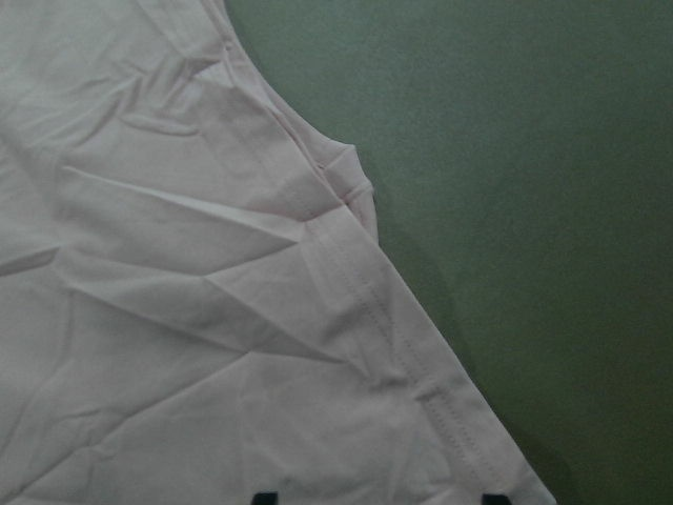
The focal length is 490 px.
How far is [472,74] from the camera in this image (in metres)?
0.232

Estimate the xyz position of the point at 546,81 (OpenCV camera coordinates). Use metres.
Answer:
(0.097, -0.079, 0.225)

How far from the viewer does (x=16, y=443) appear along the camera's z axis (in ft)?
0.694

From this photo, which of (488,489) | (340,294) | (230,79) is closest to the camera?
(488,489)

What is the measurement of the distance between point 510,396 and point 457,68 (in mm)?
151

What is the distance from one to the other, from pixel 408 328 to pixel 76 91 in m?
0.217

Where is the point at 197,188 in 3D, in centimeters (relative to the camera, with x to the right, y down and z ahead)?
(-6.8, -3.0, 23.4)

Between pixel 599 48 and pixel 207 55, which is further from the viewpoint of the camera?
pixel 207 55

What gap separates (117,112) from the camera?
255 millimetres

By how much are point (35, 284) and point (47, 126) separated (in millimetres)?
86

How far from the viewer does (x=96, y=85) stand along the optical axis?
0.262 m

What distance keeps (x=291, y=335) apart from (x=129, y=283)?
0.268ft

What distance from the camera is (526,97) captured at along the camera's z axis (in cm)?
22.5

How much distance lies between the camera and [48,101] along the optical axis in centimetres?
26.3

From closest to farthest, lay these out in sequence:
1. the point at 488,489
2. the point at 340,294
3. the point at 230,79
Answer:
the point at 488,489 → the point at 340,294 → the point at 230,79

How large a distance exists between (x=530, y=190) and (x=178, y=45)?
195mm

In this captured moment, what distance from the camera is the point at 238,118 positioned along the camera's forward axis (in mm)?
242

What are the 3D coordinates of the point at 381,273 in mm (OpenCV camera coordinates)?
(19, 9, 209)

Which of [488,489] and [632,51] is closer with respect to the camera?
[488,489]

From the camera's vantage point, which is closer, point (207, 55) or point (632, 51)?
point (632, 51)

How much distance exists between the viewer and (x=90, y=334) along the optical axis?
0.222 meters

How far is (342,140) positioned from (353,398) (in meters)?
0.118

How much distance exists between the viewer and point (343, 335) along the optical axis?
0.669 ft
